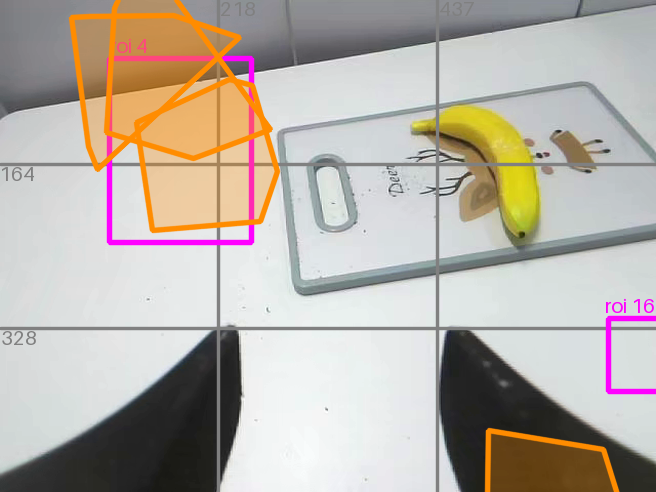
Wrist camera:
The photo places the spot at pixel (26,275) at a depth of 45 centimetres.
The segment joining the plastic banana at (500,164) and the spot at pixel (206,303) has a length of 28 centimetres.
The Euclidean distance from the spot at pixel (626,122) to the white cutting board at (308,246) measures 35 centimetres.
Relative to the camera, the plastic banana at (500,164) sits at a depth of 45 centimetres.
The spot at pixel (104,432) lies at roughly 7 centimetres from the camera.
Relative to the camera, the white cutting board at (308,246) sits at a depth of 44 centimetres.
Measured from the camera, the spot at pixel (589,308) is 38 centimetres away.
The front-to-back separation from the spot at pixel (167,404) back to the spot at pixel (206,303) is 33 centimetres.
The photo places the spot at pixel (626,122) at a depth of 51 centimetres.
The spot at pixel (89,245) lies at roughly 47 centimetres from the camera.
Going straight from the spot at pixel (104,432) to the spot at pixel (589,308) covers 39 centimetres.
